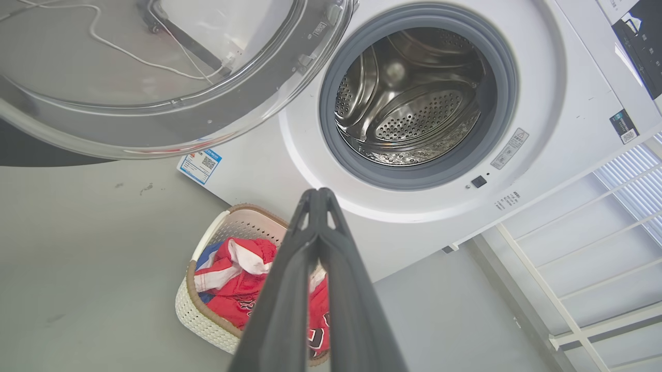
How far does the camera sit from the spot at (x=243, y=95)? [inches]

11.7in or so.

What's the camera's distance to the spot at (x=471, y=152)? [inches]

19.3in, roughly.

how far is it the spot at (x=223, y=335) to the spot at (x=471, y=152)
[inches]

About 21.1in apart.

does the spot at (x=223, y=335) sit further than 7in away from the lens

Yes

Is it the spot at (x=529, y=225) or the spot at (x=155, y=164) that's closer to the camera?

The spot at (x=155, y=164) is the nearer one.

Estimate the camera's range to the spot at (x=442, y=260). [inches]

52.1in.

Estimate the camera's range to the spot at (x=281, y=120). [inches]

19.6in, roughly.

